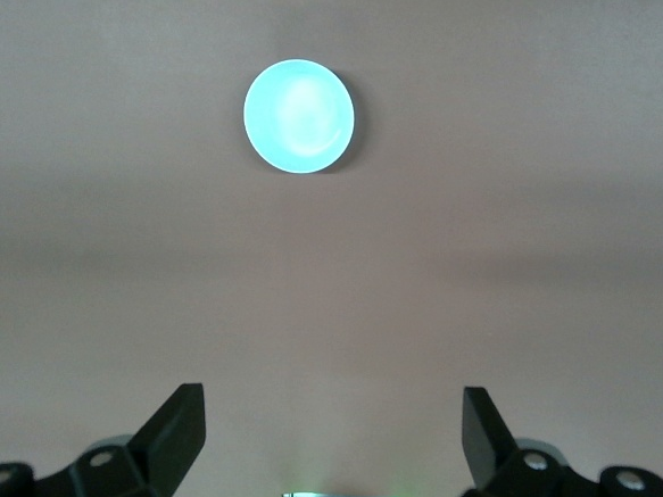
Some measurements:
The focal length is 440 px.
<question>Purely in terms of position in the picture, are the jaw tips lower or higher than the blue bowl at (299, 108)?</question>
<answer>In the picture, the jaw tips appear lower than the blue bowl at (299, 108).</answer>
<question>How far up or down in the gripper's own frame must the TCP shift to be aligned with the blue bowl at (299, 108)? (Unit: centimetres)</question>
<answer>You'd move 17 cm up.</answer>
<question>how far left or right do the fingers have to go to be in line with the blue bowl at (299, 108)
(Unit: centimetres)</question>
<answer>For the blue bowl at (299, 108): 6 cm left.</answer>
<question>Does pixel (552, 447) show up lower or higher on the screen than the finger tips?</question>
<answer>Pixel (552, 447) is lower in the image.</answer>
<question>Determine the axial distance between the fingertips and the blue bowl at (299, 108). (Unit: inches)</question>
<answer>About 15 in.</answer>
